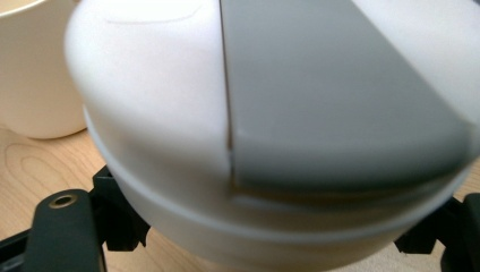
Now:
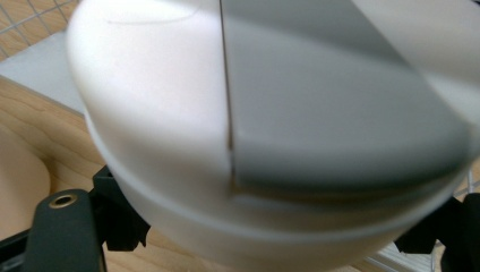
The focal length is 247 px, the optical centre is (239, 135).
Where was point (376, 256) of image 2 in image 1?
hidden
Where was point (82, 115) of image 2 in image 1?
hidden
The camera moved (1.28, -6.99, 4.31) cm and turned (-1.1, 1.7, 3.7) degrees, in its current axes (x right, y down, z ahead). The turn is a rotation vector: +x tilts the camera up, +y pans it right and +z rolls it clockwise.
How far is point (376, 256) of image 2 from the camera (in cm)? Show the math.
Match in image 1: hidden, so can't triangulate
Depth by eye ~ 13.4 cm
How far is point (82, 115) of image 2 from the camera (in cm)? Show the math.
Match in image 1: hidden, so can't triangulate
Depth by eye ~ 20.4 cm
